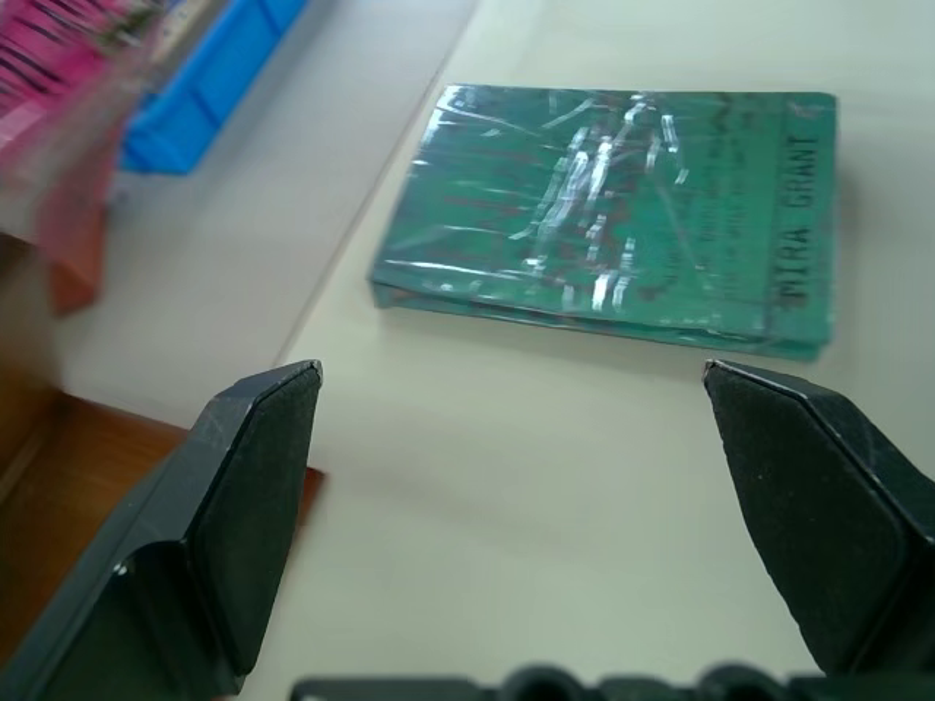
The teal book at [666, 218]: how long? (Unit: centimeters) 23.9 centimeters
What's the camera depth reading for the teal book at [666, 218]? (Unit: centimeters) 30.8 centimeters
